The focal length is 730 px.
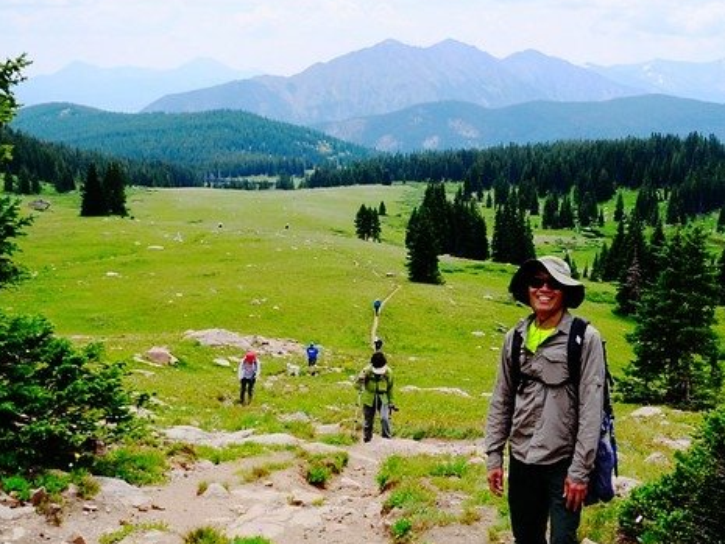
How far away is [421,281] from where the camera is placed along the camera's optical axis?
2849 inches

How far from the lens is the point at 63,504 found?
38.6 ft

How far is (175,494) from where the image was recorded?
534 inches

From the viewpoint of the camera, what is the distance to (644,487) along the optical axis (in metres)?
10.1

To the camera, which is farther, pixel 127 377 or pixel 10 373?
pixel 127 377

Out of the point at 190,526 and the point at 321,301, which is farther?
the point at 321,301

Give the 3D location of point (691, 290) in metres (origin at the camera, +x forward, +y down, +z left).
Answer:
(39.30, 1.05, -18.05)

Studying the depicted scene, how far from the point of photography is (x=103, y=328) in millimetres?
45715

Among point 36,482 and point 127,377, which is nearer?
point 36,482

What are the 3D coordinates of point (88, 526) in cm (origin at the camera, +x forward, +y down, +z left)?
(1129, 398, 429)

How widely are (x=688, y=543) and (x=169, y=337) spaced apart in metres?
34.1

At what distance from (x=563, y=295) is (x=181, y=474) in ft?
34.6

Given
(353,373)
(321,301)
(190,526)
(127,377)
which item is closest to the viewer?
(190,526)

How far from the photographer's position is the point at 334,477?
50.0ft

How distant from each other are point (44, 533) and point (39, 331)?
4.22 metres

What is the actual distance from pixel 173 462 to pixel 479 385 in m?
24.0

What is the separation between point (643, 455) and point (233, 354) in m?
23.1

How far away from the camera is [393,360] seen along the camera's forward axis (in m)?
43.1

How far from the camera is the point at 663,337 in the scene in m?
39.7

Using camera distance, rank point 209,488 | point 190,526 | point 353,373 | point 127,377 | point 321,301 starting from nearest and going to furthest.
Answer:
point 190,526 < point 209,488 < point 127,377 < point 353,373 < point 321,301

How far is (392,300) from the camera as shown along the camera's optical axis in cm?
5755

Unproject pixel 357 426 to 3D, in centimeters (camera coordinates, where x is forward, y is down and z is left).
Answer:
(2139, 461, 13)

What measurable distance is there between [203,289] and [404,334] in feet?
53.5
